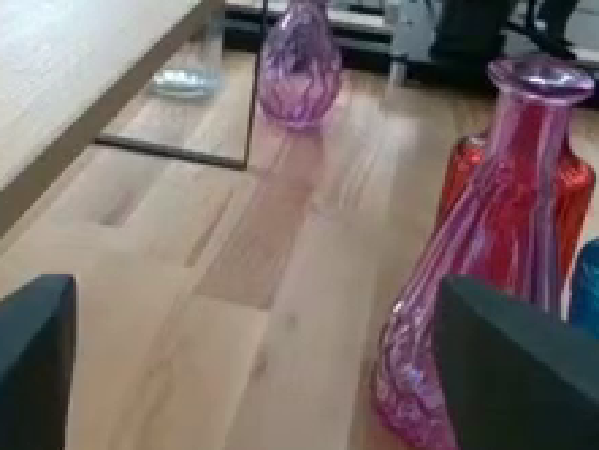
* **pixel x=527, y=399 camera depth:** 8.8 cm
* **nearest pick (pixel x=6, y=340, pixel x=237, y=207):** pixel x=6, y=340
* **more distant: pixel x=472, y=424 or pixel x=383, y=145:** pixel x=383, y=145
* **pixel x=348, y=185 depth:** 54.4 cm
